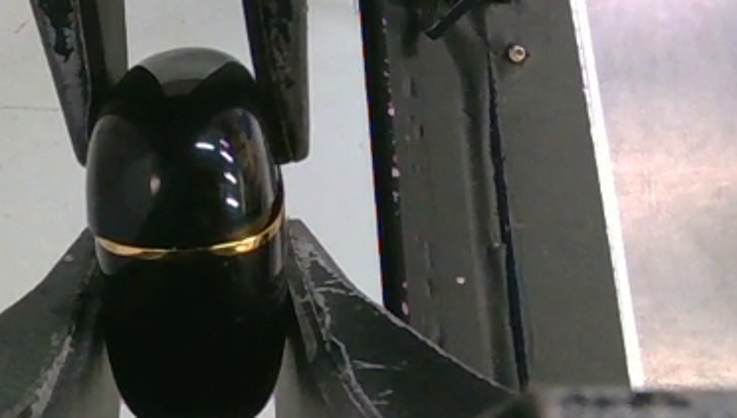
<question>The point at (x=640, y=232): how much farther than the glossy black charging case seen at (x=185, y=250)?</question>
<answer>approx. 38.9 centimetres</answer>
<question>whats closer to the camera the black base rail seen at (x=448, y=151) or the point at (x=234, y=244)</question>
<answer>the point at (x=234, y=244)</answer>
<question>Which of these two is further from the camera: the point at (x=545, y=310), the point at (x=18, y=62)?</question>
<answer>the point at (x=545, y=310)</answer>
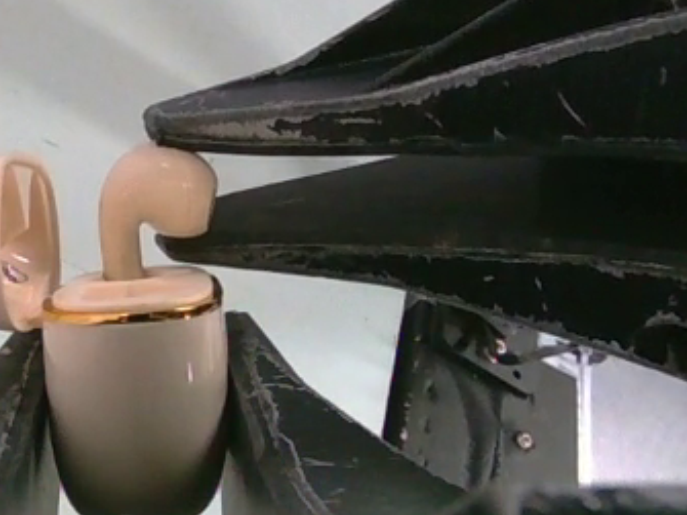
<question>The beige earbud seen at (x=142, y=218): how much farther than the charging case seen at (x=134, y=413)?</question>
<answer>approx. 3.6 centimetres</answer>
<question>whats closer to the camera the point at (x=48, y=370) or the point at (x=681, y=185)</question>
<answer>the point at (x=48, y=370)</answer>
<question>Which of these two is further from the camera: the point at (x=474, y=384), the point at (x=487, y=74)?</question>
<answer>the point at (x=474, y=384)</answer>
